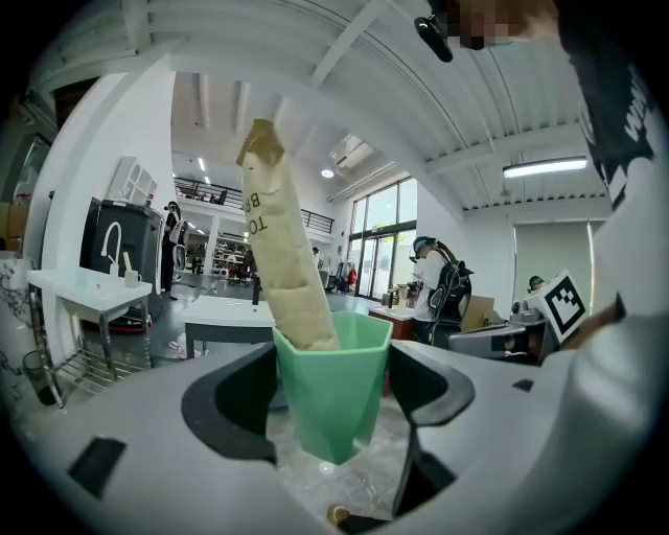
Report the depth value at the tan tube-shaped package at (280, 251). Use meters.
Depth: 0.09 m.
Report the depth value at the green cup at (332, 381). Use meters.
Depth: 0.08 m.
Report the depth value at the spot at (406, 173). Use meters.
Depth: 4.71 m.
